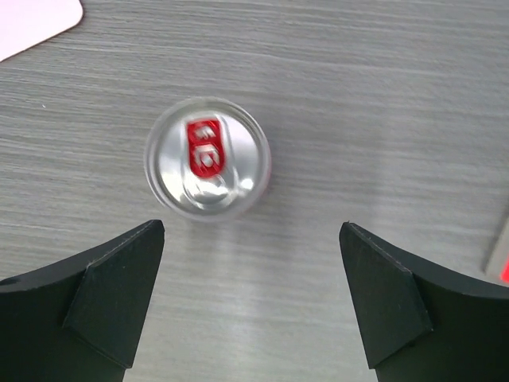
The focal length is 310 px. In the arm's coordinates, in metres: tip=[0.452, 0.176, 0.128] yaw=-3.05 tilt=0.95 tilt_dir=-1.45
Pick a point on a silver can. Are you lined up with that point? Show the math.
Silver can: pixel (207, 151)
Going straight down, the gripper lands at: (258, 222)
Error right in the image ≈ -0.016 m
Error up in the image ≈ 0.033 m
Image right, in the arm's axes = (cos(yaw), sin(yaw)) = (cos(-3.05), sin(-3.05)) = (-0.996, -0.091)
Image up, in the arm's axes = (-sin(yaw), cos(yaw)) = (0.091, -0.996)
Move = error right · image right + error up · image up = -0.016 · (-0.996, -0.091) + 0.033 · (0.091, -0.996) = (0.019, -0.031) m
Goal = tip + move = (0.452, 0.176) + (0.019, -0.031) = (0.471, 0.145) m
Distance to move = √(0.019² + (-0.031)²) = 0.036 m
Lined up (within 0.02 m)? 0.036 ≥ 0.02, so no
